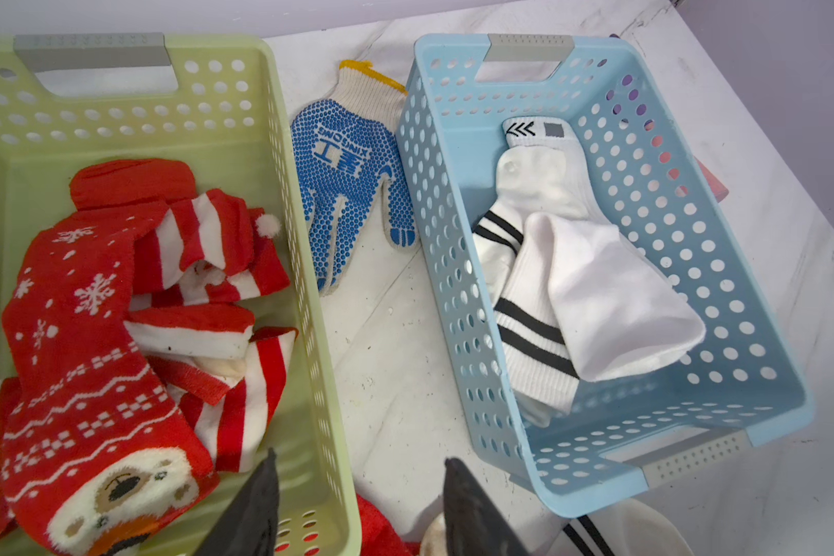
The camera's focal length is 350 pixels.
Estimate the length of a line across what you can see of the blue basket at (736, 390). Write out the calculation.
Actual size: about 29.6 cm
Edge pixels: (485, 35), (666, 482)
Size in the image = sqrt((666 - 485)^2 + (482 - 35)^2) = 482 px
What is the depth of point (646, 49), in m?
0.44
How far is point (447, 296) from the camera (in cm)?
25.9
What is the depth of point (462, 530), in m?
0.08
